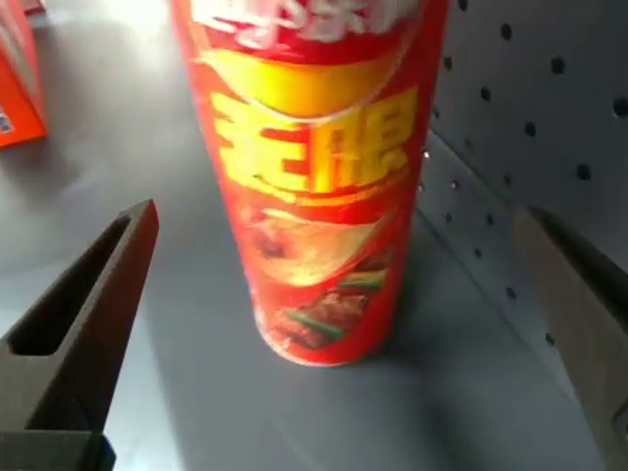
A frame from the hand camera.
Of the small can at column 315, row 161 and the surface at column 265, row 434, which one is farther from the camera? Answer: That's the surface at column 265, row 434.
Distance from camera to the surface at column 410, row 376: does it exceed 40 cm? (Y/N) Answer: N
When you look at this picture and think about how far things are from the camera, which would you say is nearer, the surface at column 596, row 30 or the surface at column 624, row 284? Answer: The surface at column 624, row 284 is nearer the lens.
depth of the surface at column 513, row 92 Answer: I'd estimate 16.9 cm.
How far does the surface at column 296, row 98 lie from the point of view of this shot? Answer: Looks like 10.2 cm.
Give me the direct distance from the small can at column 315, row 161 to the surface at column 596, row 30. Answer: Roughly 9.0 cm.
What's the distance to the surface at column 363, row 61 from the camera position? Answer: Maybe 9.6 cm.
